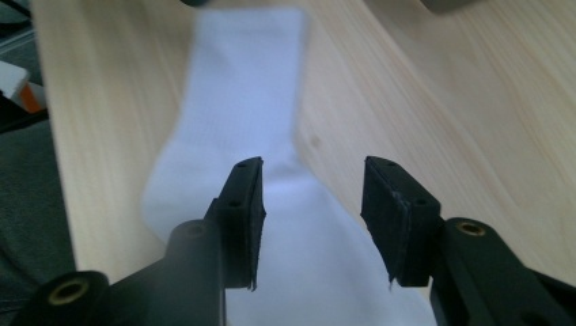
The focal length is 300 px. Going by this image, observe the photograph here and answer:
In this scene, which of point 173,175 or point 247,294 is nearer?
point 247,294

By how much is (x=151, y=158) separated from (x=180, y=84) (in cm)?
5.1

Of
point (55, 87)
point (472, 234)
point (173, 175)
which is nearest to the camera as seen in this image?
point (472, 234)

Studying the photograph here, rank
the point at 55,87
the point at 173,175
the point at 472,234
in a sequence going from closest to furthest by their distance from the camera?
the point at 472,234
the point at 173,175
the point at 55,87

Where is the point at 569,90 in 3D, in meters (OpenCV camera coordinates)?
(0.160, -0.041, 0.167)

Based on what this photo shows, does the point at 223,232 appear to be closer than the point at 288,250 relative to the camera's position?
Yes

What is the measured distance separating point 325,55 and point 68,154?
17.5 centimetres

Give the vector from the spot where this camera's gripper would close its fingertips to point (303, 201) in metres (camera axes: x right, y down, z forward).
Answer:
(0.000, 0.015, 0.052)

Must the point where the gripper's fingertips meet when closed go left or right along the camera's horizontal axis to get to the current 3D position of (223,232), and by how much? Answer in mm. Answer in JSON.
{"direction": "left", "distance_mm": 25}

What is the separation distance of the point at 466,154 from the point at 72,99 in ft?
0.817

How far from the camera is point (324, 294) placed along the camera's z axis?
150 mm

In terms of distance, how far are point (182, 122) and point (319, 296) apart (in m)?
0.129

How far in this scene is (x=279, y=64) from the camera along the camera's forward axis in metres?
0.190

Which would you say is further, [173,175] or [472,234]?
[173,175]

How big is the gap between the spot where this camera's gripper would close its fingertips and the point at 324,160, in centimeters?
5.9

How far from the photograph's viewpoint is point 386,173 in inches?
3.43

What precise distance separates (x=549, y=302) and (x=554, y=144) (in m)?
0.154

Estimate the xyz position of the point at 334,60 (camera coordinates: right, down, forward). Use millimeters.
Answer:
(30, -65, 187)

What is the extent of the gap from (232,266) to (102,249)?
0.433 feet

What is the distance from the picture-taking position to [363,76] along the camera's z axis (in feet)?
0.595

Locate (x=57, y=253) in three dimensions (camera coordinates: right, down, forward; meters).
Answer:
(-0.190, 0.075, 0.243)

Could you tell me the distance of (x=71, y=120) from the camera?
19.3 cm

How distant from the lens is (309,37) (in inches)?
7.61

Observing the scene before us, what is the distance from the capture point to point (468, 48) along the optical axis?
180mm

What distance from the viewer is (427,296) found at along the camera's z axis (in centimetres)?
14.5

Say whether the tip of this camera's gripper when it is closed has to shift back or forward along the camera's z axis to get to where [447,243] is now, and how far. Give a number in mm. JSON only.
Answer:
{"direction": "back", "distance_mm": 47}

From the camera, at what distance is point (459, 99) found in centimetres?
17.2
